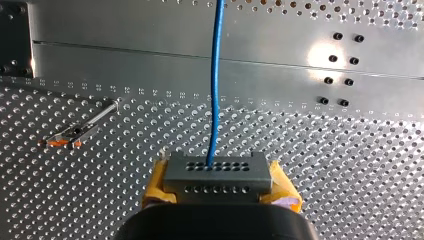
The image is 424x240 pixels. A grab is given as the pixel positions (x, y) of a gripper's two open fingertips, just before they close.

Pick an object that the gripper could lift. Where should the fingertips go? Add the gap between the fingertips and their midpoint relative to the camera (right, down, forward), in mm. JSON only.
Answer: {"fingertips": [[72, 119], [77, 148]], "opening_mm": 32, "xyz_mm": [-144, 6, 314]}

